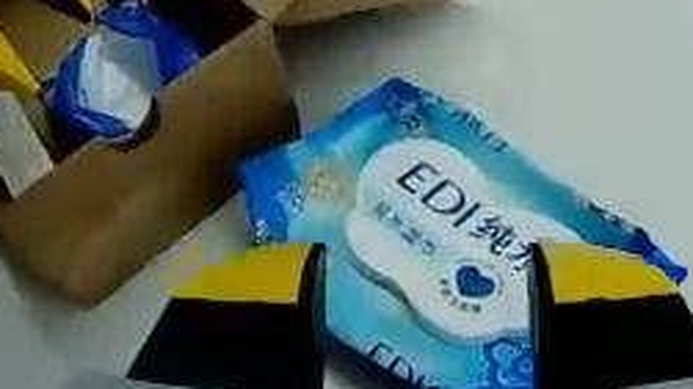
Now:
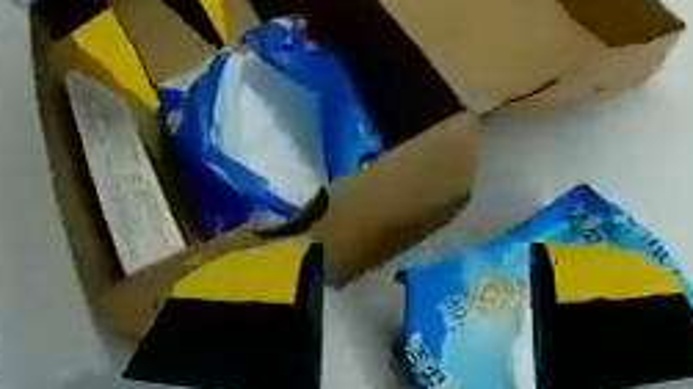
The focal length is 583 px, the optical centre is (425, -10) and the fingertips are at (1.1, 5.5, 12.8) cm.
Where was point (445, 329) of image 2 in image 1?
[287, 216]
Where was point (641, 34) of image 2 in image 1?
out of view
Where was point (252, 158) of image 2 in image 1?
[114, 109]
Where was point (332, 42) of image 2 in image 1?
[173, 16]
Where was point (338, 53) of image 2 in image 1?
[178, 23]
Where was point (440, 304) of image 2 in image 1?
[278, 194]
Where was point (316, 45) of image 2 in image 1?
[159, 18]
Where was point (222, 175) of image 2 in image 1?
[88, 122]
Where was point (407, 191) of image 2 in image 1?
[225, 97]
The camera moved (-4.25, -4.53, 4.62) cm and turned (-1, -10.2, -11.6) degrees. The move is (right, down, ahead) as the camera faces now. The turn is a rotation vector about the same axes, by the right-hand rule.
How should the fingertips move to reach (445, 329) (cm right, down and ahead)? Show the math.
Match in image 1: (287, 216)
Lens distortion: too large to triangulate
Depth by eye ≈ 19.2 cm
Right of the camera ≈ 0.8 cm
Down from the camera ≈ 12.8 cm
From the fingertips = (right, down, depth) - fingertips = (0.8, 12.8, 19.2) - (1.1, 5.5, 12.8) = (-0.3, 7.3, 6.4) cm
Between the fingers? no
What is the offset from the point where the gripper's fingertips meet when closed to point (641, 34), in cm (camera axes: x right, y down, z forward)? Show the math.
Match in image 1: out of view, so can't triangulate
Depth by eye ≈ 31.7 cm
Right of the camera ≈ 12.4 cm
Down from the camera ≈ 2.5 cm
From the fingertips = (right, down, depth) - fingertips = (12.4, 2.5, 31.7) - (1.1, 5.5, 12.8) = (11.3, -3.0, 18.9) cm
Between the fingers? no
